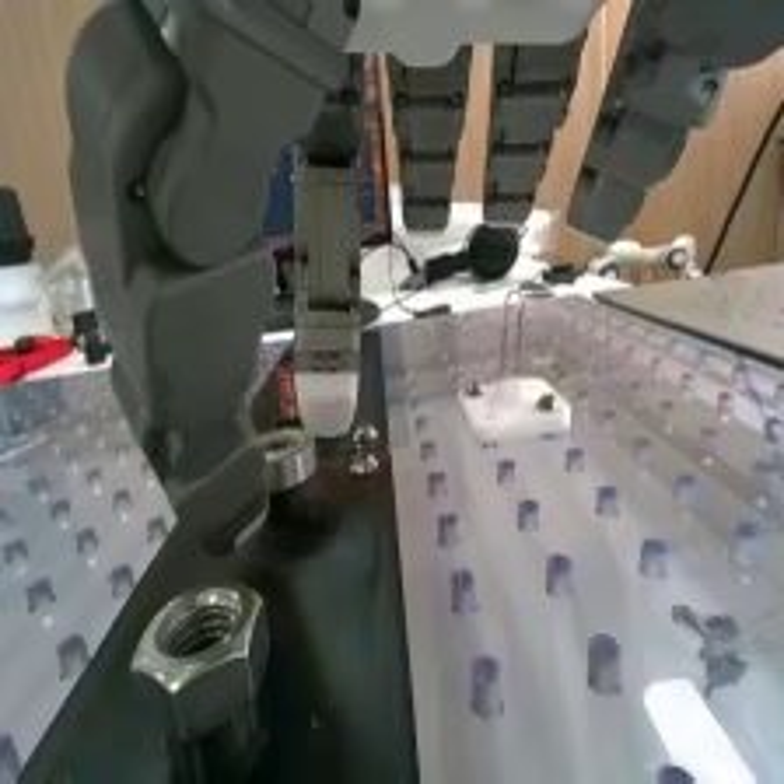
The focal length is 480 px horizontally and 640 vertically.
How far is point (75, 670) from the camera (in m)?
0.11
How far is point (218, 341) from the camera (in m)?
0.08
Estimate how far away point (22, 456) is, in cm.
24.1
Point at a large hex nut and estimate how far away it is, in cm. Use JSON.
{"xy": [204, 656], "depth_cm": 7.1}
